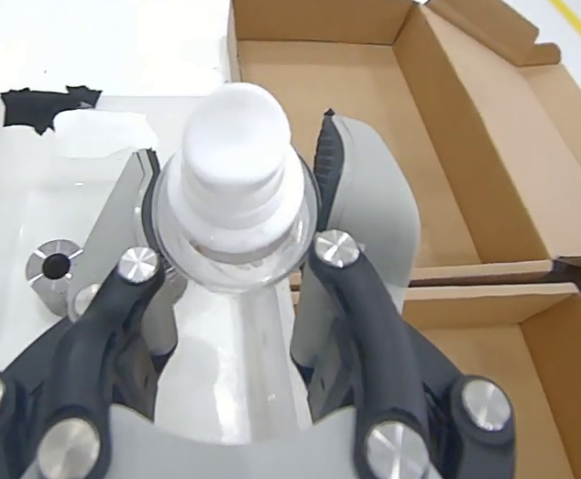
Depth check: which is nearer the camera, the spot at (85, 171) or the spot at (307, 83)?
A: the spot at (307, 83)
B: the spot at (85, 171)
B

Depth check: which is nearer the camera, the spot at (143, 250) or the spot at (540, 311)?
A: the spot at (143, 250)
B: the spot at (540, 311)
A

Depth check: which is nearer the camera, the spot at (239, 17) or the spot at (16, 409)?
A: the spot at (239, 17)
B: the spot at (16, 409)
B

Let me know the depth of the spot at (357, 362).
A: 0.7 inches
B: 1.8 inches
C: 1.1 inches
D: 3.0 inches
D

